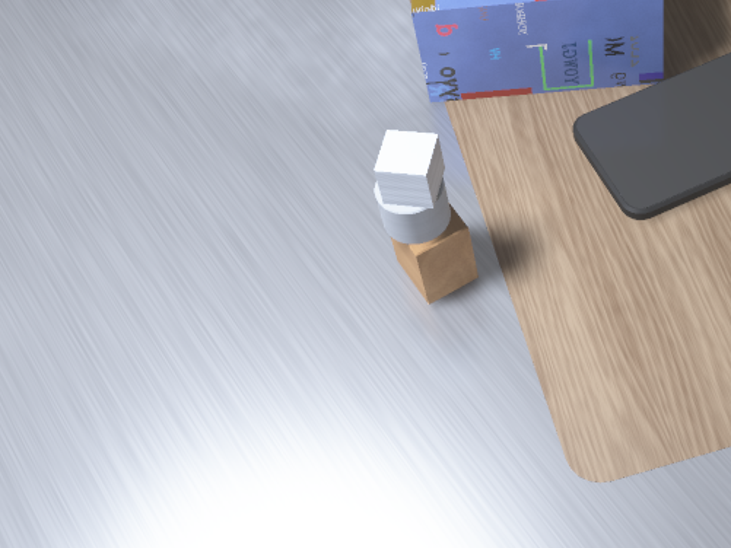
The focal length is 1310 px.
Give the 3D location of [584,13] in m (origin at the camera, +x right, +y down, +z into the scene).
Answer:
(0.106, -0.126, 0.631)

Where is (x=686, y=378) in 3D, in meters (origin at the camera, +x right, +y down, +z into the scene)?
(0.141, 0.046, 0.568)

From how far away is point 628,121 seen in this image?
647 millimetres

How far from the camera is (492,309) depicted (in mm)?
608

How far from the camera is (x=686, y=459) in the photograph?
546mm

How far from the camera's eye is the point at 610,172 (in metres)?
0.631

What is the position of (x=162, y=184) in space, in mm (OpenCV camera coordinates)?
(-105, -47, 691)

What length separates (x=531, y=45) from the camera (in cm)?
65.1

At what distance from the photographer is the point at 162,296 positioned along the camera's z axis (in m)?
0.649

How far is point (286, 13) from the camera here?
74.9 centimetres

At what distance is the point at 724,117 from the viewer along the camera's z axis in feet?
2.091

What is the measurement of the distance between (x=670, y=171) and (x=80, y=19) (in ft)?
1.184

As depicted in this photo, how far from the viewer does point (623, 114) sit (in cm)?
65.0
